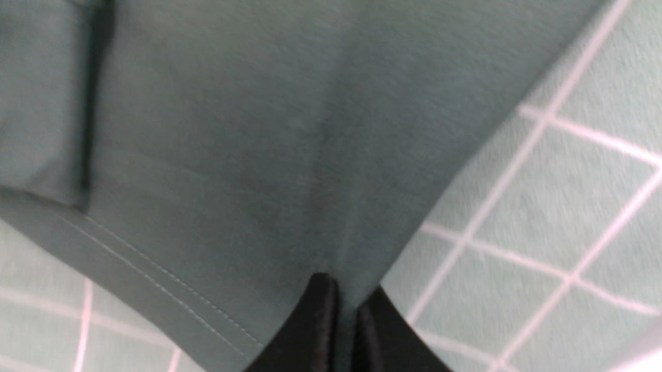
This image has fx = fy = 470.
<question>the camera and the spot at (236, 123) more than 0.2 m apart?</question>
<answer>No</answer>
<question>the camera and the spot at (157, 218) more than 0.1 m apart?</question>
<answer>Yes</answer>
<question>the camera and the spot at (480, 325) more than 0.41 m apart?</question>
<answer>No</answer>
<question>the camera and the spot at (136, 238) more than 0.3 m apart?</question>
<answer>No</answer>
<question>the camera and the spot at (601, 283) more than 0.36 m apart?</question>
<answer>No</answer>
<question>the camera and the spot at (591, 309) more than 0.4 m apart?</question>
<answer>No</answer>
